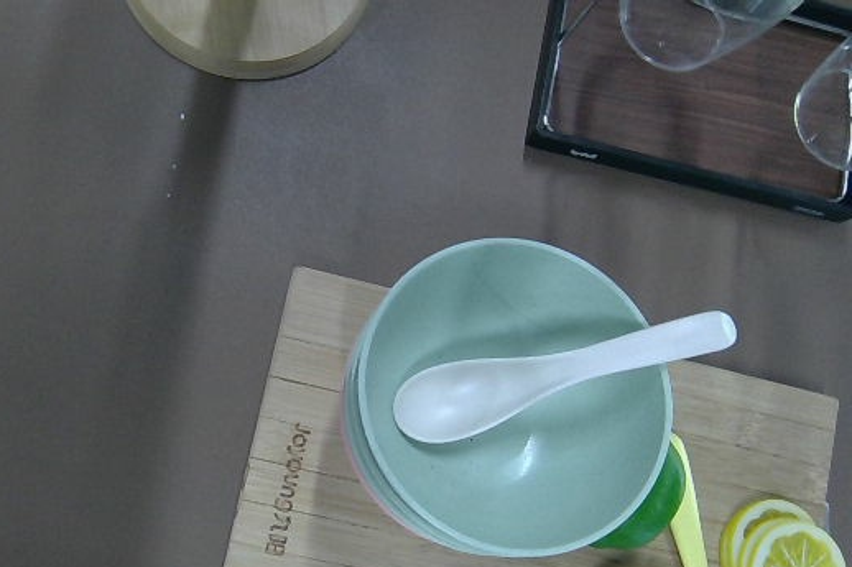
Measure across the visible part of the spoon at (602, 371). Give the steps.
Real span ≈ 14.7 cm
Endpoints: (394, 413), (731, 346)
Apparent span = sqrt((731 - 394)^2 + (413 - 346)^2) = 344 px
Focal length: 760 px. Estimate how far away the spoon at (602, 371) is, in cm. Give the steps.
Distance from the camera = focal length * real span / apparent span = 760 * 14.7 / 344 = 32.5 cm
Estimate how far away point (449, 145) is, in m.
0.446
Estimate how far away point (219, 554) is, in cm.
40.6
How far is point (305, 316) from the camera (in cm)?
42.0
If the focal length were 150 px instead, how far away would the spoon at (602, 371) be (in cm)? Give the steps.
Distance from the camera = focal length * real span / apparent span = 150 * 14.7 / 344 = 6.4 cm
